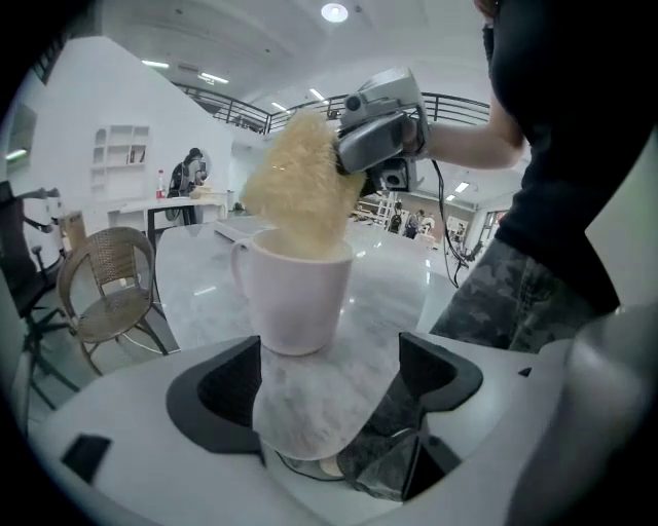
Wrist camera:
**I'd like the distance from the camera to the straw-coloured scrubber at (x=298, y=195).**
10.2 cm

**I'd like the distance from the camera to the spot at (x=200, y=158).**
201.4 cm

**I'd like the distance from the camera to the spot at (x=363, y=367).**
12.2 cm

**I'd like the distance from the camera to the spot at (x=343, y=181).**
11.7 cm

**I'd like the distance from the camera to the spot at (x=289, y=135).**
9.6 cm

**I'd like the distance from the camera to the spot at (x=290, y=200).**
10.2 cm

